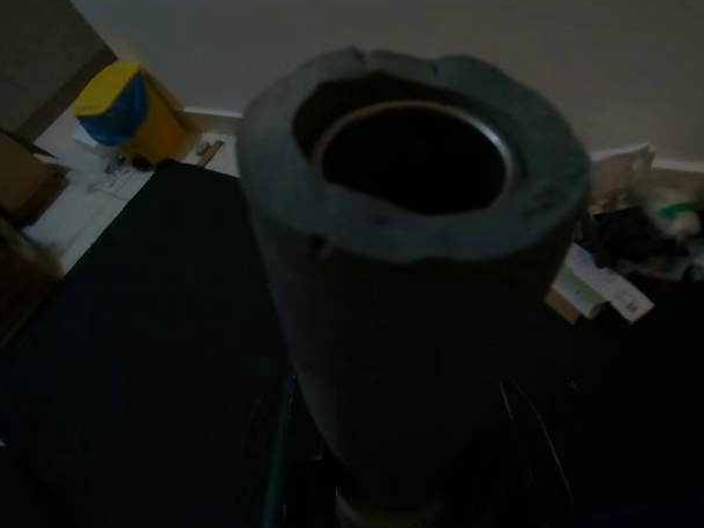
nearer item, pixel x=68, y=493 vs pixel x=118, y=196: pixel x=68, y=493
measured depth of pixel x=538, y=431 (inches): 3
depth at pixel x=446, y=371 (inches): 2
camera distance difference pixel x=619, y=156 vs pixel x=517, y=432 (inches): 22
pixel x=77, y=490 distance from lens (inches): 34
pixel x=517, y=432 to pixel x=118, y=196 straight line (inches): 56
